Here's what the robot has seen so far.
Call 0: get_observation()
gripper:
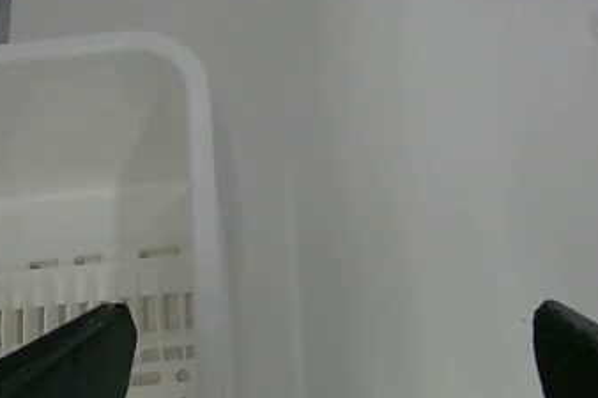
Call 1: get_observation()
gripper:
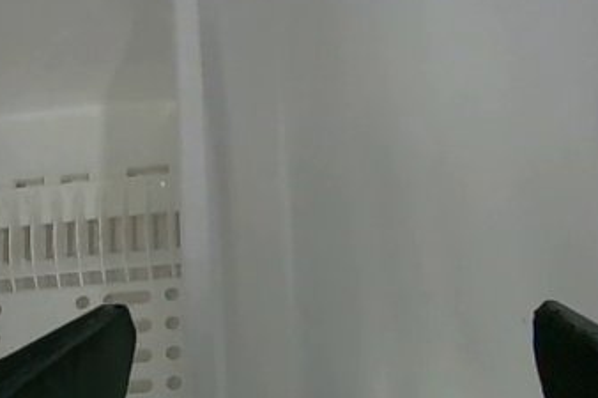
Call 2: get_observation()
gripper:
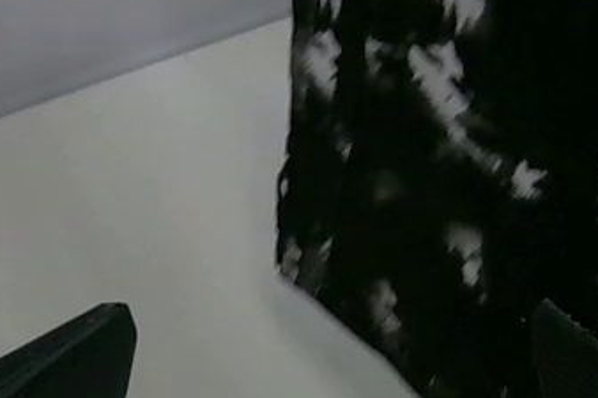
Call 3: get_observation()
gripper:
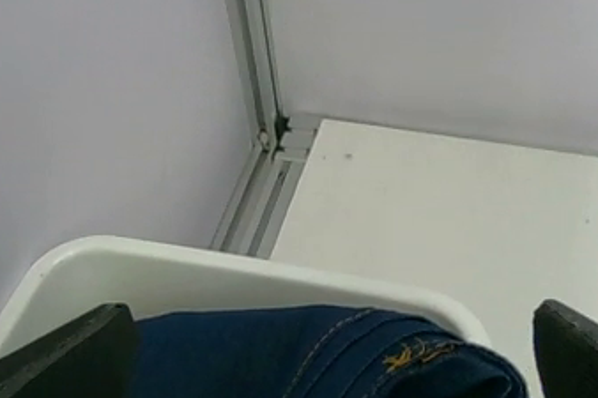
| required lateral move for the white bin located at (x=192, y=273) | Left. |
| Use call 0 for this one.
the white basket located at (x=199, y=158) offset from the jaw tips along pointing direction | 15.6 centimetres. |
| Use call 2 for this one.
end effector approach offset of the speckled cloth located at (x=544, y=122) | 11.0 centimetres. |
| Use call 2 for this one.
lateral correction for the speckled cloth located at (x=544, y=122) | Right by 7.8 centimetres. |
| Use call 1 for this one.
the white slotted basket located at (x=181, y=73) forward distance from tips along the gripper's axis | 17.3 centimetres. |
